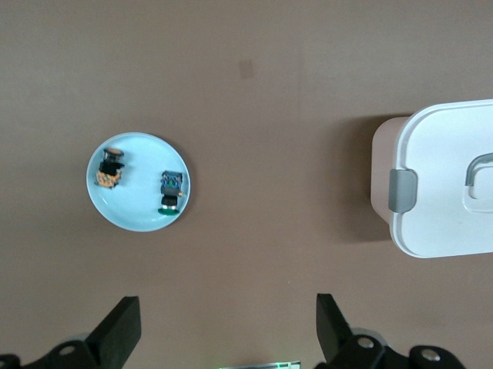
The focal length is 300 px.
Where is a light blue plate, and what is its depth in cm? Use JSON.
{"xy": [131, 205], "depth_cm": 56.0}
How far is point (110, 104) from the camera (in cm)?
51.4
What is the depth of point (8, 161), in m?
0.529
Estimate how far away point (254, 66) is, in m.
0.512
